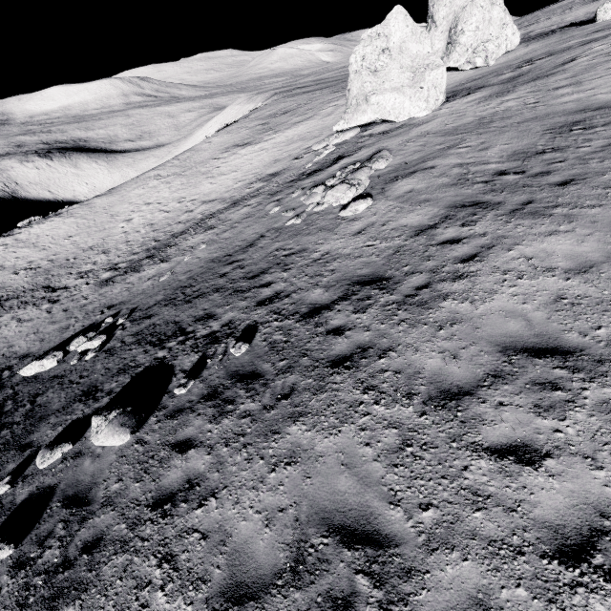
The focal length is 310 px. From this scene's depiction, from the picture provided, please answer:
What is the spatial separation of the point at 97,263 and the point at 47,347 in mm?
13121

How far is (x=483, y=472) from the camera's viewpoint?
4102mm

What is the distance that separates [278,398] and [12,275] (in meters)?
36.5

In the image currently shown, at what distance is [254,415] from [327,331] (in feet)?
8.55

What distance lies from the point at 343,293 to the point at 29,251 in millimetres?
39906

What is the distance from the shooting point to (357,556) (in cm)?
387

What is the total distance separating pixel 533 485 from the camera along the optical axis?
12.5ft

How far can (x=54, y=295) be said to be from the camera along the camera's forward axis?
23344mm

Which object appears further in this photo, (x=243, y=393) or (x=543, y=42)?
(x=543, y=42)

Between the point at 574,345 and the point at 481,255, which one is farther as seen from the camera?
the point at 481,255

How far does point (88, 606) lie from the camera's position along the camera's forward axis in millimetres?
4496

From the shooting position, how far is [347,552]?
3939 millimetres

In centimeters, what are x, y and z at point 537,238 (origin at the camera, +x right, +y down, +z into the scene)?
(546, -159, 721)

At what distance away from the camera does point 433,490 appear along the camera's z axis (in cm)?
414

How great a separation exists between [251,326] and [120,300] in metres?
12.0

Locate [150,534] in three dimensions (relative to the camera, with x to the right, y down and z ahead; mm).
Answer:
(-2563, 3777, 5047)

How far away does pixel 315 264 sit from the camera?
10.4m

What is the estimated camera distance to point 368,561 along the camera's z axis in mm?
3791

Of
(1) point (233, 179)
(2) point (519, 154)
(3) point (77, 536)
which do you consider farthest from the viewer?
(1) point (233, 179)

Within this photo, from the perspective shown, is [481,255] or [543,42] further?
[543,42]

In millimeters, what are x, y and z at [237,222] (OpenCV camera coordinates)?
(-4319, -5225, 19328)

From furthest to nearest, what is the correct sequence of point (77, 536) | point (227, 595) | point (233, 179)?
point (233, 179), point (77, 536), point (227, 595)

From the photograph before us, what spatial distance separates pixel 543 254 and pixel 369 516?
650 centimetres
